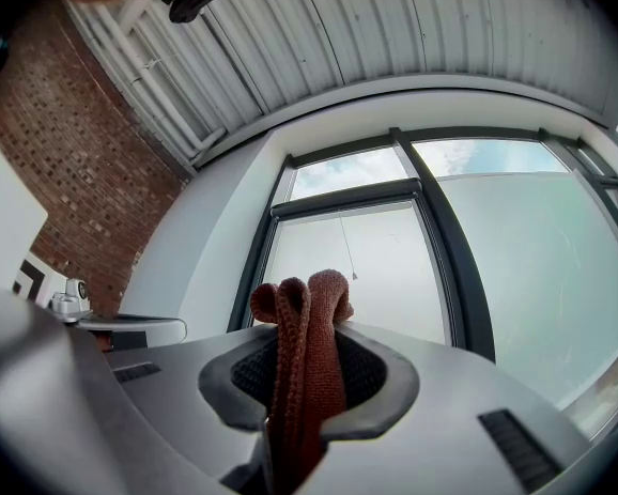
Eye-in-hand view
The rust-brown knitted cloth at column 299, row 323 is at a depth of 7.5 cm.
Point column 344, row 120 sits 103.2 cm from the camera.
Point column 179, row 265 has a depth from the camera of 60.6 cm.
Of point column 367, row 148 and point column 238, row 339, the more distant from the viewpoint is point column 367, row 148.
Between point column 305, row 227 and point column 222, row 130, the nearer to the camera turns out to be point column 305, row 227.
